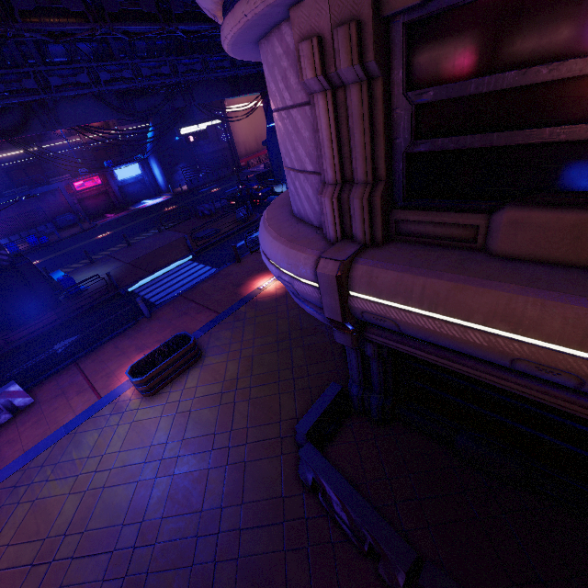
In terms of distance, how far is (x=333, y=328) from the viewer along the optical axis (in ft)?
17.1

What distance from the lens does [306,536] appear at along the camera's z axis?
5527 millimetres

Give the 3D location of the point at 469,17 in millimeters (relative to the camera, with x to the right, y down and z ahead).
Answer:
(1768, -2790, 2971)

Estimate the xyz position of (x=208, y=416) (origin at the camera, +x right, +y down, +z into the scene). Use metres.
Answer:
(-2.41, 3.44, 8.23)

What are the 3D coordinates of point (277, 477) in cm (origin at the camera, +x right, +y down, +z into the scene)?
(-36, 406, 651)

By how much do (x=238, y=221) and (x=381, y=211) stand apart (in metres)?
19.9

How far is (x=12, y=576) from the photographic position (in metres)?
5.95

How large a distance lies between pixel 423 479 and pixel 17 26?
50.7ft

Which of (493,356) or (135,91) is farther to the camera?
(135,91)

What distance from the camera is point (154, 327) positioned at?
12664 mm

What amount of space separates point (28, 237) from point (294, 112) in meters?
35.8

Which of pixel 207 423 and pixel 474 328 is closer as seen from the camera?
pixel 474 328

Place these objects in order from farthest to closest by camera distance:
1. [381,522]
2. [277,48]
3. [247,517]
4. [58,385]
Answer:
[58,385] > [247,517] > [381,522] > [277,48]

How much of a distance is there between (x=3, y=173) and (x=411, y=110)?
160 ft

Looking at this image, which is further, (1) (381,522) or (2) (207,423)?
(2) (207,423)

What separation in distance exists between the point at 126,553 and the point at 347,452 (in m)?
4.91

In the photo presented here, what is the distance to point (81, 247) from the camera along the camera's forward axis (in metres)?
26.8

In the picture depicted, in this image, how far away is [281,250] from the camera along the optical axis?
17.7 feet

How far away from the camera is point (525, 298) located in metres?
3.02

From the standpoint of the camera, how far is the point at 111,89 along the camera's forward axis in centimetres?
1700

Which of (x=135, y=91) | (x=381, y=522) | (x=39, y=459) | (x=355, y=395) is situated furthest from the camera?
(x=135, y=91)

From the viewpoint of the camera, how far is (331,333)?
10062 millimetres

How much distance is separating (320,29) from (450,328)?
3866 millimetres
